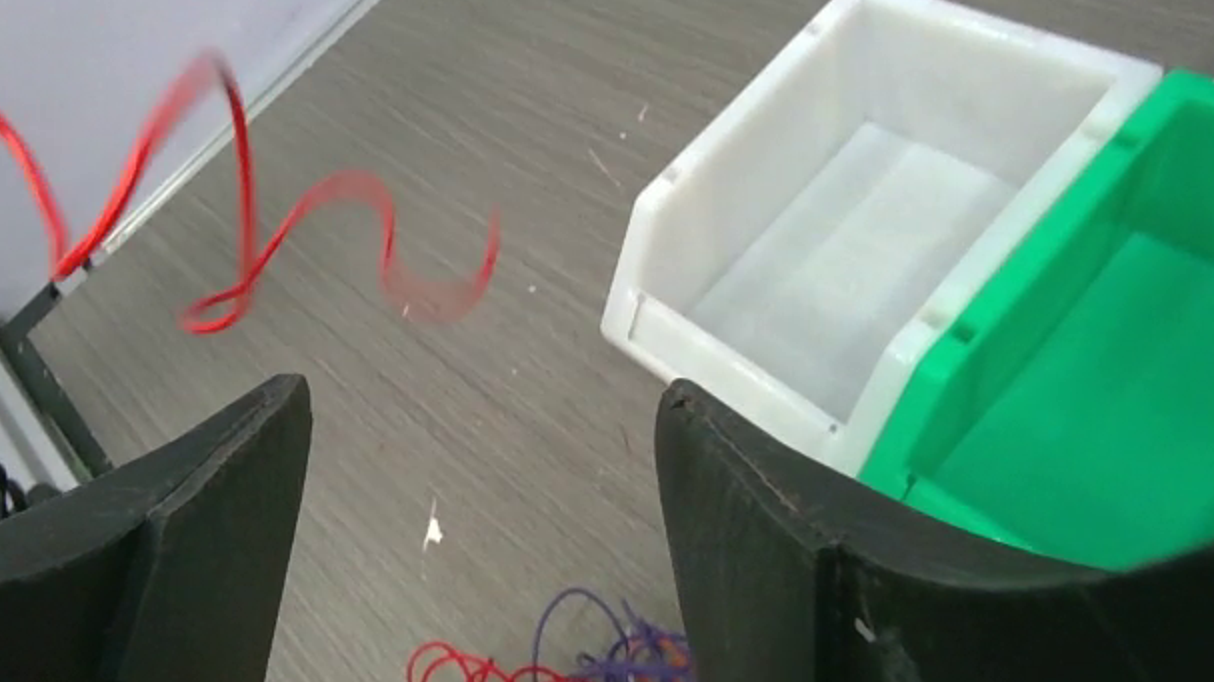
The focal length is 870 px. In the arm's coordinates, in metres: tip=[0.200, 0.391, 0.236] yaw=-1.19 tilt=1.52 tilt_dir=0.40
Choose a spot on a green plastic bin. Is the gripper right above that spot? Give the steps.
Green plastic bin: at (1119, 427)
Spot straight below the gripper: (694, 676)
Gap right in the image ~ 0.163 m
Gap up in the image ~ 0.068 m
Image right, in the arm's axes = (cos(yaw), sin(yaw)) = (cos(-1.19), sin(-1.19)) = (0.372, -0.928)
Image up, in the arm's axes = (-sin(yaw), cos(yaw)) = (0.928, 0.372)
Move = gap right * image right + gap up * image up = 0.163 * (0.372, -0.928) + 0.068 * (0.928, 0.372) = (0.124, -0.126) m
Target = tip + move = (0.200, 0.391) + (0.124, -0.126) = (0.324, 0.265) m
Distance to move = sqrt(0.124**2 + (-0.126)**2) = 0.177 m
Lined up (within 0.02 m)? 0.177 >= 0.02, so no
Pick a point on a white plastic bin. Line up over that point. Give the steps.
White plastic bin: at (825, 227)
Spot straight below the gripper: (694, 676)
Gap right in the image ~ 0.088 m
Gap up in the image ~ 0.181 m
Image right, in the arm's axes = (cos(yaw), sin(yaw)) = (cos(-1.19), sin(-1.19)) = (0.372, -0.928)
Image up, in the arm's axes = (-sin(yaw), cos(yaw)) = (0.928, 0.372)
Move = gap right * image right + gap up * image up = 0.088 * (0.372, -0.928) + 0.181 * (0.928, 0.372) = (0.201, -0.014) m
Target = tip + move = (0.200, 0.391) + (0.201, -0.014) = (0.401, 0.377) m
Distance to move = sqrt(0.201**2 + (-0.014)**2) = 0.201 m
Lined up before moving (within 0.02 m)? 0.201 >= 0.02, so no
